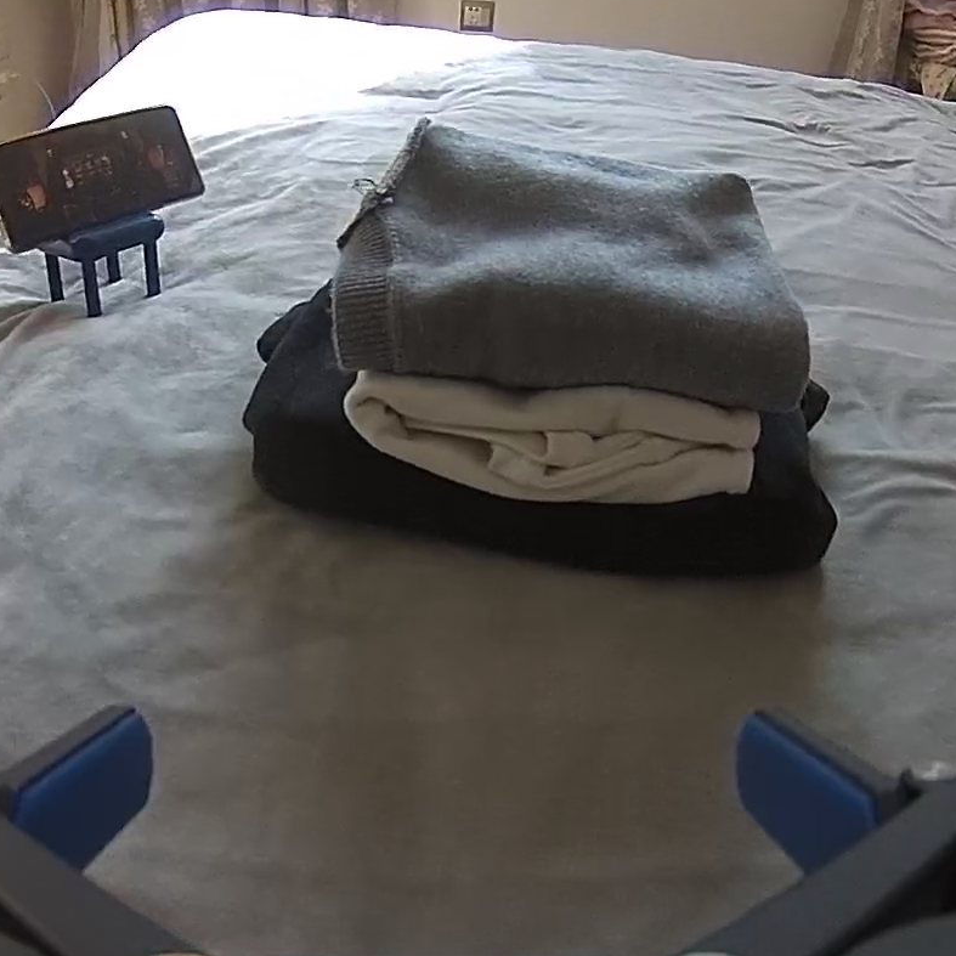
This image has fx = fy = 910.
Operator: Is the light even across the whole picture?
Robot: No, the far left part of the bedding is overexposed while the foreground is dim.
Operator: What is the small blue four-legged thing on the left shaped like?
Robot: A miniature stool or table
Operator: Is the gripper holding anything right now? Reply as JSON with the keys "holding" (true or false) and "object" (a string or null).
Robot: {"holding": false, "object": null}
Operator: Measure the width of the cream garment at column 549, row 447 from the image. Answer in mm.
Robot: 46 mm
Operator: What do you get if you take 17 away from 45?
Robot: Taking 17 away from 45 leaves 28.
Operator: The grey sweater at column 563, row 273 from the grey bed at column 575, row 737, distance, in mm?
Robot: 181 mm
